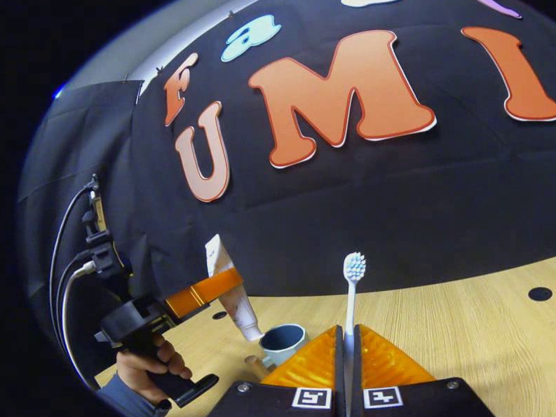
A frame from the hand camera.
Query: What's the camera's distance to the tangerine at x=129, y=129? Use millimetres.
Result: No tangerine in this image
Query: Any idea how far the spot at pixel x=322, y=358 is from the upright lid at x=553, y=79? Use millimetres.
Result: Upright lid not visible
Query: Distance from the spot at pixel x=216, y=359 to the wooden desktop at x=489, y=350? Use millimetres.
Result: 512 mm
